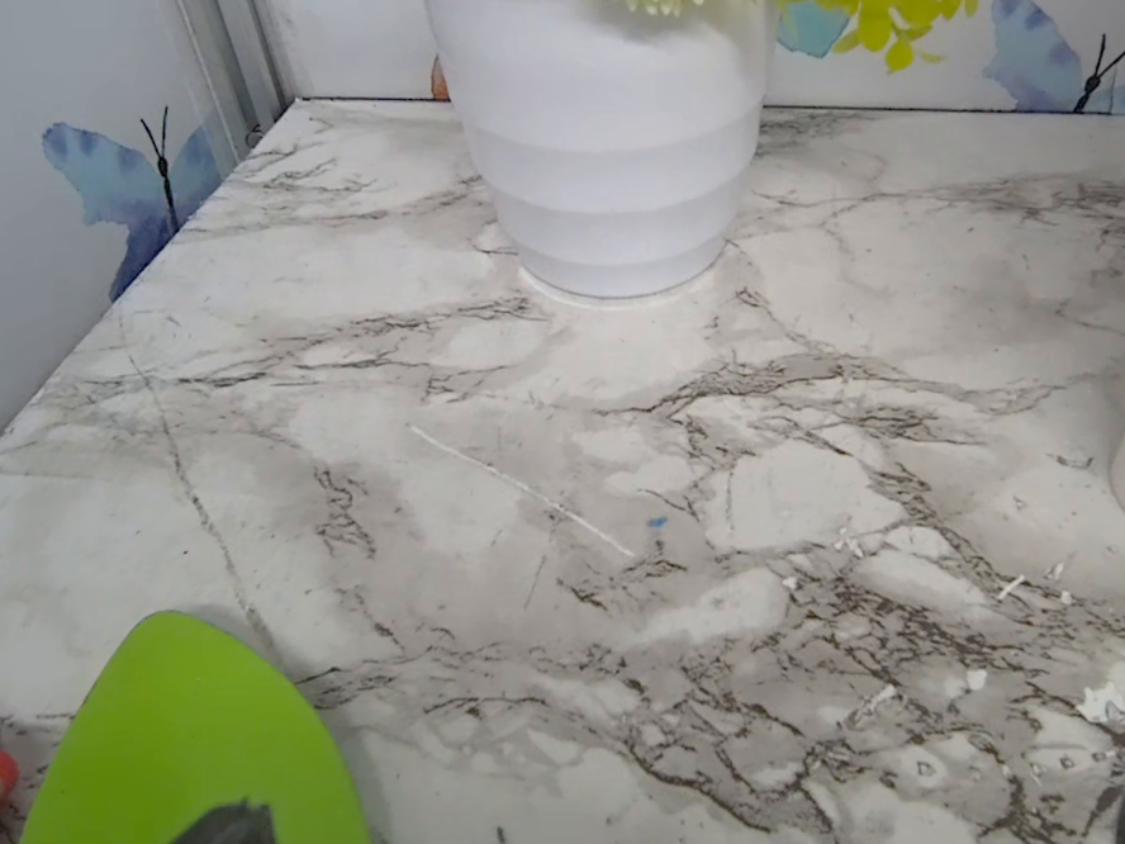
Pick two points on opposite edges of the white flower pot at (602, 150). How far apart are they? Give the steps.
Actual size: about 11.0 cm
Opposite edges: (441, 68), (744, 175)
Size in the image = sqrt((744 - 441)^2 + (175 - 68)^2) = 321 px
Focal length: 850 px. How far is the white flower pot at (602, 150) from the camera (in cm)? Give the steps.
Distance from the camera = focal length * actual size / size in the image = 850 * 11.0 / 321 = 29.1 cm
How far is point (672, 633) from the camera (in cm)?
22.8
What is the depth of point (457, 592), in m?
0.238
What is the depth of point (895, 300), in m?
0.327
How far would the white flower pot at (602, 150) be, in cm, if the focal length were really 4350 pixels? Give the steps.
Distance from the camera = focal length * actual size / size in the image = 4350 * 11.0 / 321 = 149.1 cm
